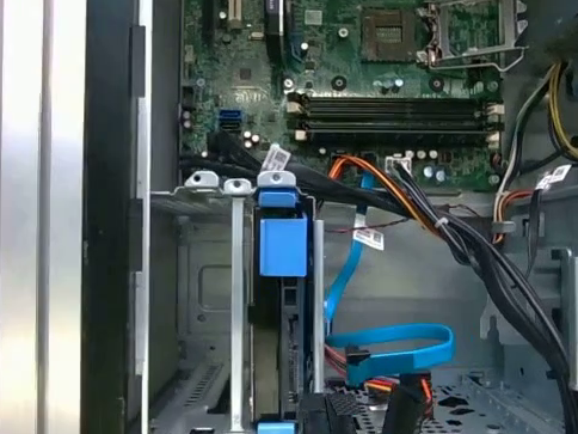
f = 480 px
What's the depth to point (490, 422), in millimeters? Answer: 277 millimeters
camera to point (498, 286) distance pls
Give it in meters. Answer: 0.256 meters
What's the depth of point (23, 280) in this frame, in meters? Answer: 0.371 meters
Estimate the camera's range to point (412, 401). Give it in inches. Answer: 7.2 inches
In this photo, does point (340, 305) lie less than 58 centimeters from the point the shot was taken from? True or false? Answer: true
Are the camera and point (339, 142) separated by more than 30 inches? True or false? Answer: false
